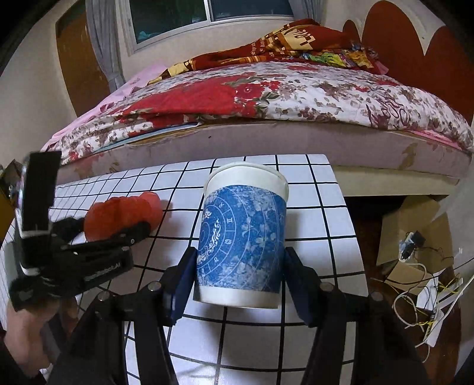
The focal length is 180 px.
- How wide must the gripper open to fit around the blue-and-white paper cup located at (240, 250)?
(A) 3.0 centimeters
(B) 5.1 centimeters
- (B)
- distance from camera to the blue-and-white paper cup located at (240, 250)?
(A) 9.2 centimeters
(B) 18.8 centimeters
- (A)
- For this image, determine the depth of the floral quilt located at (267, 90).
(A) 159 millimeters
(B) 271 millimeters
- (B)
